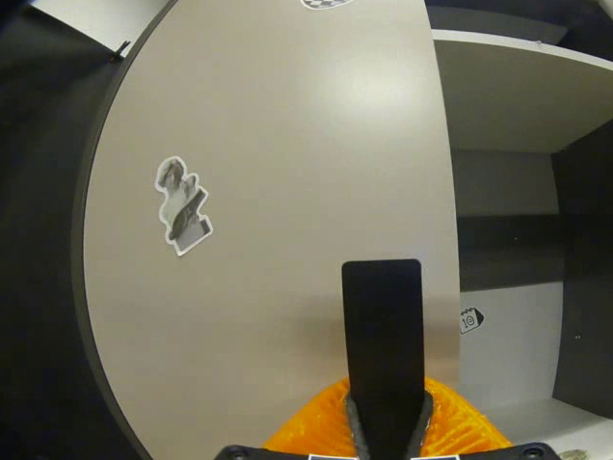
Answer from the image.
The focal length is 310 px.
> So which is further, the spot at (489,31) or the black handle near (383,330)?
spot at (489,31)
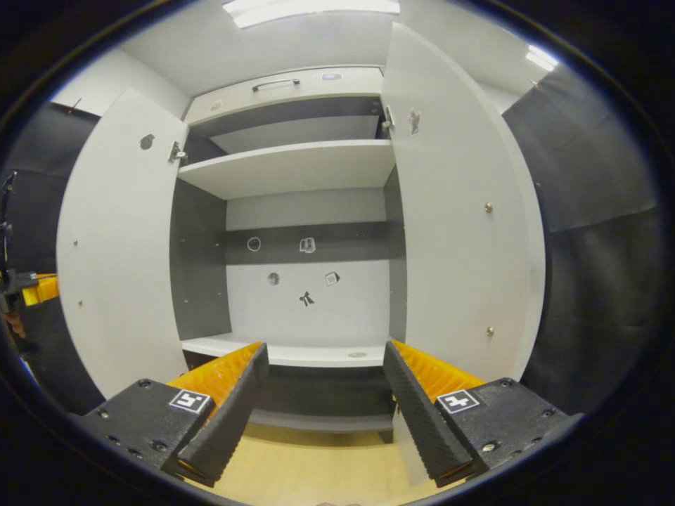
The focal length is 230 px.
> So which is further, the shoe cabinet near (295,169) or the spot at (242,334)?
spot at (242,334)
